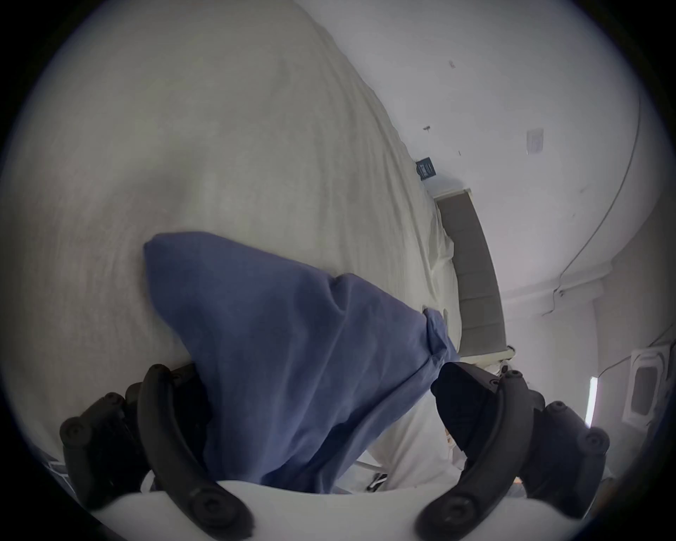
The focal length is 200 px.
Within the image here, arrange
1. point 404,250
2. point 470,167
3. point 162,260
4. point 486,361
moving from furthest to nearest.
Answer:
point 470,167
point 486,361
point 404,250
point 162,260

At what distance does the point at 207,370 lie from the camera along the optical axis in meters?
0.067

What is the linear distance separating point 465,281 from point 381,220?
3.429 ft

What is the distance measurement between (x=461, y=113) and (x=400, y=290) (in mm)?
1211

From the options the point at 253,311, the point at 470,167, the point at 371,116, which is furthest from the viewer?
the point at 470,167

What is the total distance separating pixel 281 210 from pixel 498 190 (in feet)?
6.159

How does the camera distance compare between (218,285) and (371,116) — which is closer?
(218,285)

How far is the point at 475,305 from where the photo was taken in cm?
97.1

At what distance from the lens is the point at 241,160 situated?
0.339ft

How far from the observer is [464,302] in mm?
1011

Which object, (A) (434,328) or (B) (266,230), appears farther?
(A) (434,328)

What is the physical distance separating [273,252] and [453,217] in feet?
4.745

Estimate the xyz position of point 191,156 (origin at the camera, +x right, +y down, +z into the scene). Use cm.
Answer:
(-7.8, -6.1, 7.6)

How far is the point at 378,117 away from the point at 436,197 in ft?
3.560

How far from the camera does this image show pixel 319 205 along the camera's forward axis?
164mm

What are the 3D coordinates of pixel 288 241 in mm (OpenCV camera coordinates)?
(-33, -20, 130)

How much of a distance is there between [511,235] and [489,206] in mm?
713

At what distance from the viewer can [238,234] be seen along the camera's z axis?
0.099 metres

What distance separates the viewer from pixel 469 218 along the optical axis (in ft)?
3.800

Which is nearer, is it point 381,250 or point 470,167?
point 381,250

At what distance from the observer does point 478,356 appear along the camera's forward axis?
860 mm

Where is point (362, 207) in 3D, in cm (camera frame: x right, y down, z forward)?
(2.9, -7.7, 23.4)

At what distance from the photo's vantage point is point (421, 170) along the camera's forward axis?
48.03 inches
